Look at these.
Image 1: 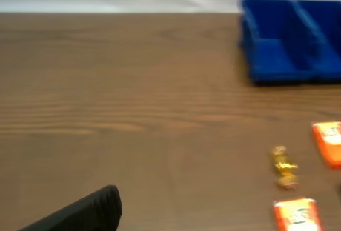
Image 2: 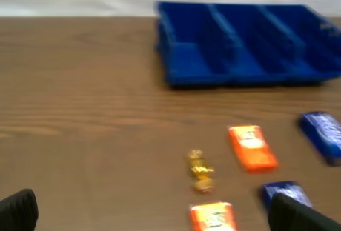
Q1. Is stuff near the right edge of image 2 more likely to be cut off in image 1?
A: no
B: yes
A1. B

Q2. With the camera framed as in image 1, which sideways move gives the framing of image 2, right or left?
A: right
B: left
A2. A

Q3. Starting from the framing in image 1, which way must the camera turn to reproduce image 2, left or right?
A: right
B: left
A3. A

